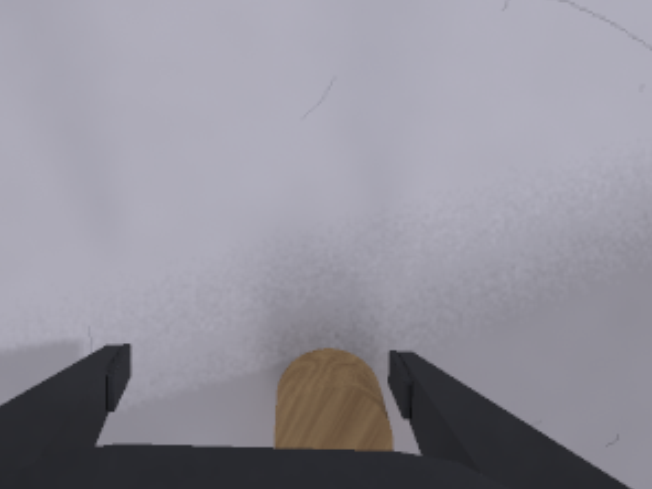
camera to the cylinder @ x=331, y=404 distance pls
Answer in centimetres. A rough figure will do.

~17 cm.

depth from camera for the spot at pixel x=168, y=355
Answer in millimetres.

~188 mm.

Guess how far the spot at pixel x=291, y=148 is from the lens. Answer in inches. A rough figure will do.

~7 in.

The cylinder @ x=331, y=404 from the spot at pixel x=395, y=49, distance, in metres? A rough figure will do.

~0.08 m.

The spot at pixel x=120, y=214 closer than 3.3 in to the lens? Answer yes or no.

No.

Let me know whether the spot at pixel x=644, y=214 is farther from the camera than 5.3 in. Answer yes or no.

Yes.

